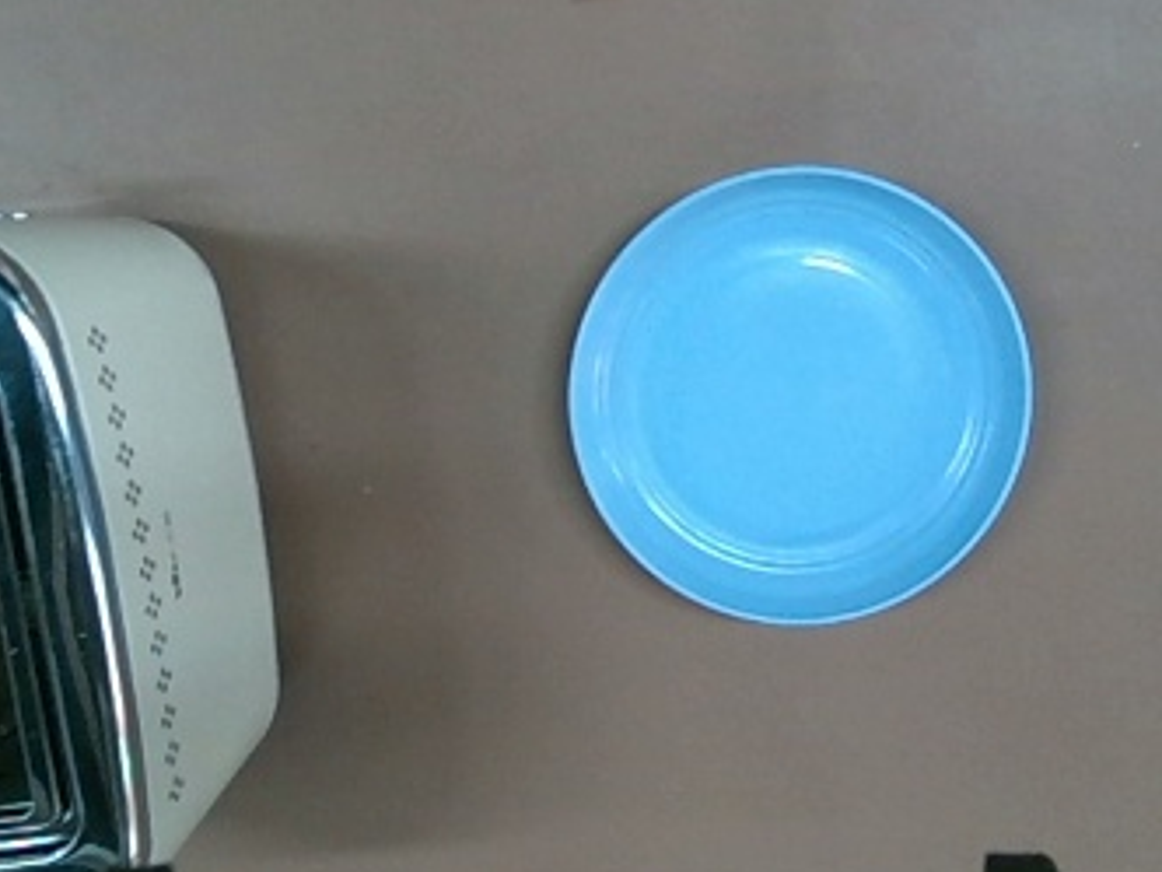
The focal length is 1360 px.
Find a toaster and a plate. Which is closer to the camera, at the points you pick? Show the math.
Toaster: pixel (8, 386), depth ≈ 41.6 cm
Plate: pixel (799, 358), depth ≈ 59.5 cm
Comparison: 41.6 < 59.5
Closer: toaster
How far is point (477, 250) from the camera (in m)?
0.594
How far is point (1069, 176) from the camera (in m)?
0.595
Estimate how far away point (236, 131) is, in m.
0.586
